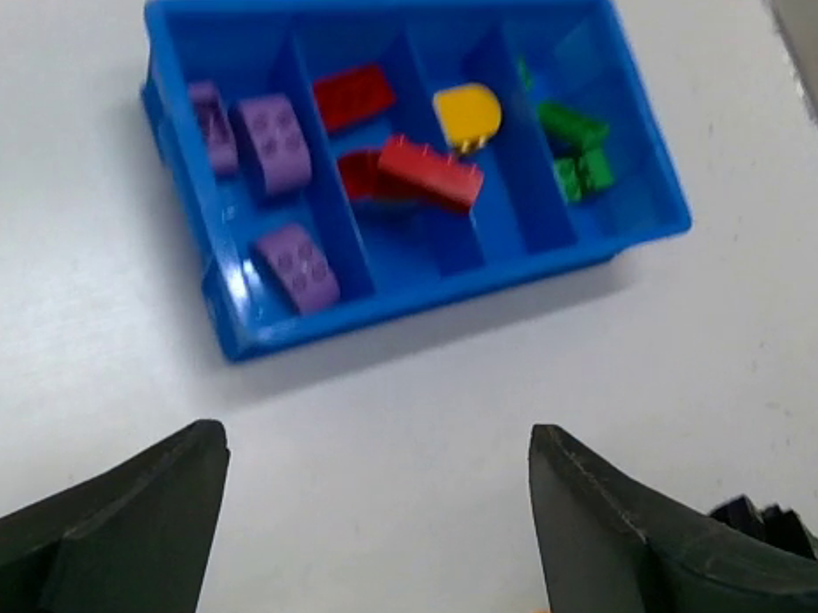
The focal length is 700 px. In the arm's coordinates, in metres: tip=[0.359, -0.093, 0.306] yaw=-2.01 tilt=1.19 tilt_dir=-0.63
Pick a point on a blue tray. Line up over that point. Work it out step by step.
Blue tray: at (258, 44)
Where the gripper would land: (182, 508)
Offset right in the image ≈ 0.013 m
Offset up in the image ≈ 0.275 m
Image right, in the arm's axes = (cos(yaw), sin(yaw)) = (cos(-2.01), sin(-2.01)) = (-0.425, -0.905)
Image up, in the arm's axes = (-sin(yaw), cos(yaw)) = (0.905, -0.425)
Move = offset right × image right + offset up × image up = 0.013 × (-0.425, -0.905) + 0.275 × (0.905, -0.425) = (0.243, -0.129) m
Goal = tip + move = (0.359, -0.093) + (0.243, -0.129) = (0.602, -0.222) m
Distance to move = √(0.243² + (-0.129)²) = 0.275 m
Lined up before moving (within 0.02 m)? 0.275 ≥ 0.02, so no
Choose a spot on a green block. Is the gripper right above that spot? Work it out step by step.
Green block: at (566, 169)
Where the gripper would land: (182, 508)
Offset right in the image ≈ 0.257 m
Offset up in the image ≈ 0.258 m
Image right, in the arm's axes = (cos(yaw), sin(yaw)) = (cos(-2.01), sin(-2.01)) = (-0.425, -0.905)
Image up, in the arm's axes = (-sin(yaw), cos(yaw)) = (0.905, -0.425)
Move = offset right × image right + offset up × image up = 0.257 × (-0.425, -0.905) + 0.258 × (0.905, -0.425) = (0.124, -0.342) m
Goal = tip + move = (0.359, -0.093) + (0.124, -0.342) = (0.483, -0.435) m
Distance to move = √(0.124² + (-0.342)²) = 0.364 m
Lined up (within 0.02 m)? 0.364 ≥ 0.02, so no
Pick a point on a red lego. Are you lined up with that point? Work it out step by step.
Red lego: at (360, 94)
Where the gripper would land: (182, 508)
Offset right in the image ≈ 0.091 m
Offset up in the image ≈ 0.280 m
Image right, in the arm's axes = (cos(yaw), sin(yaw)) = (cos(-2.01), sin(-2.01)) = (-0.425, -0.905)
Image up, in the arm's axes = (-sin(yaw), cos(yaw)) = (0.905, -0.425)
Move = offset right × image right + offset up × image up = 0.091 × (-0.425, -0.905) + 0.280 × (0.905, -0.425) = (0.215, -0.201) m
Goal = tip + move = (0.359, -0.093) + (0.215, -0.201) = (0.574, -0.294) m
Distance to move = √(0.215² + (-0.201)²) = 0.294 m
Lined up (within 0.02 m)? 0.294 ≥ 0.02, so no
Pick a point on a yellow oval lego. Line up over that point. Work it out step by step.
Yellow oval lego: at (469, 111)
Where the gripper would land: (182, 508)
Offset right in the image ≈ 0.171 m
Offset up in the image ≈ 0.283 m
Image right, in the arm's axes = (cos(yaw), sin(yaw)) = (cos(-2.01), sin(-2.01)) = (-0.425, -0.905)
Image up, in the arm's axes = (-sin(yaw), cos(yaw)) = (0.905, -0.425)
Move = offset right × image right + offset up × image up = 0.171 × (-0.425, -0.905) + 0.283 × (0.905, -0.425) = (0.183, -0.275) m
Goal = tip + move = (0.359, -0.093) + (0.183, -0.275) = (0.542, -0.368) m
Distance to move = √(0.183² + (-0.275)²) = 0.330 m
Lined up before moving (within 0.02 m)? 0.330 ≥ 0.02, so no
